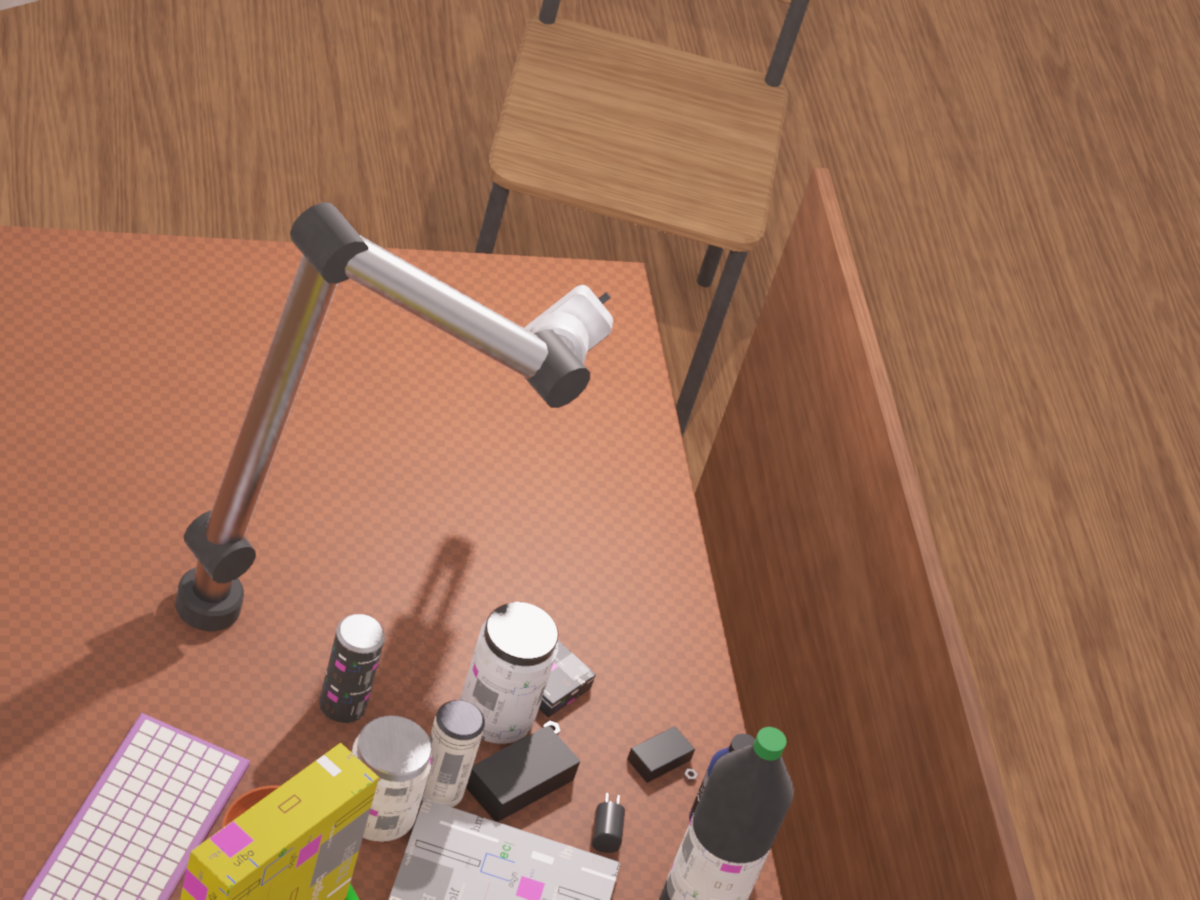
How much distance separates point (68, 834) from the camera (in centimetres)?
309.6

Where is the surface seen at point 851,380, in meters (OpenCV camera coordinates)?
(0.309, -0.085, 3.664)

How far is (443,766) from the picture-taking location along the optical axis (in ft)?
10.435

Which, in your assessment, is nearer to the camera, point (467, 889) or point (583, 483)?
point (467, 889)

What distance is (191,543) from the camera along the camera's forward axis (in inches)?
128.75

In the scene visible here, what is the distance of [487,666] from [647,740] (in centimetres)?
22.4

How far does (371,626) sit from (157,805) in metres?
0.297

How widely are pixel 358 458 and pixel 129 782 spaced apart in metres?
0.572

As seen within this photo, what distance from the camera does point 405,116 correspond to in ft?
17.358

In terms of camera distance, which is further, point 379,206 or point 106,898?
point 379,206

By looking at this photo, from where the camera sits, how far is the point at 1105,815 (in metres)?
4.553

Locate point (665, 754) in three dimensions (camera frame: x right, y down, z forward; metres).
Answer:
(0.073, 0.340, 3.330)

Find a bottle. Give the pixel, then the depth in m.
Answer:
[733, 823], 3.038 m

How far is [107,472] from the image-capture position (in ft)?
11.351

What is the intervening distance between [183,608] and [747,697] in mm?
973

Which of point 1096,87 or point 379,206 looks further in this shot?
point 1096,87

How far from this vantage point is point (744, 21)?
5692mm

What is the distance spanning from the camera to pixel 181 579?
10.939 ft

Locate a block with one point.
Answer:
(522, 773)
